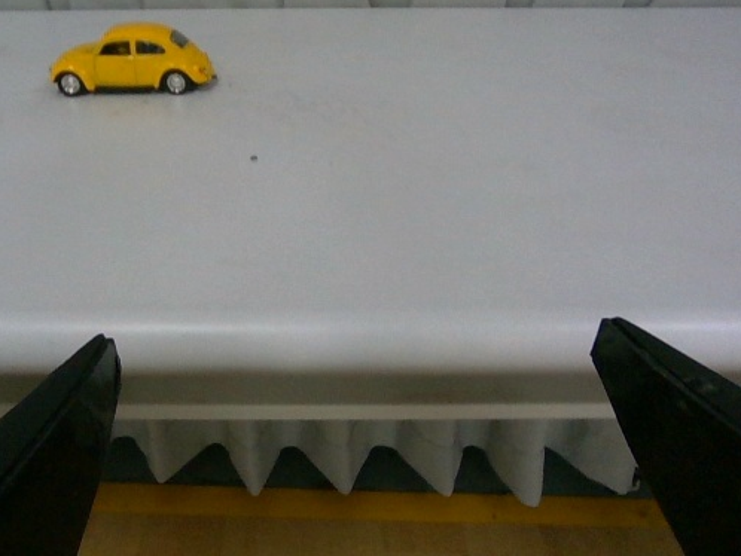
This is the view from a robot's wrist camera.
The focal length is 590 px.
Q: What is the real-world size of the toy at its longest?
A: 11.9 cm
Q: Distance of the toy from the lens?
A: 45.6 cm
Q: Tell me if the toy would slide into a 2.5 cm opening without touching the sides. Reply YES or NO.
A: NO
